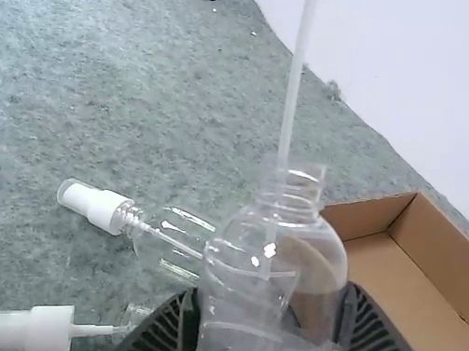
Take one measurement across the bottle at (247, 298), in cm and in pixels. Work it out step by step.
Actual size ≈ 4.3 cm
Endpoints: (198, 292), (338, 310)
Apparent size = √((338 - 198)² + (310 - 292)²) = 141 px
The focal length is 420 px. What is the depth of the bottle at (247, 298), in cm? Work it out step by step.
Distance from the camera = focal length · actual size / apparent size = 420 · 4.3 / 141 = 12.8 cm
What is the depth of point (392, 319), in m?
0.314
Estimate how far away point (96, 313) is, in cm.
22.0
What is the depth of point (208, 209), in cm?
31.3
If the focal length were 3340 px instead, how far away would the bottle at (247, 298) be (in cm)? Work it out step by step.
Distance from the camera = focal length · actual size / apparent size = 3340 · 4.3 / 141 = 101.9 cm
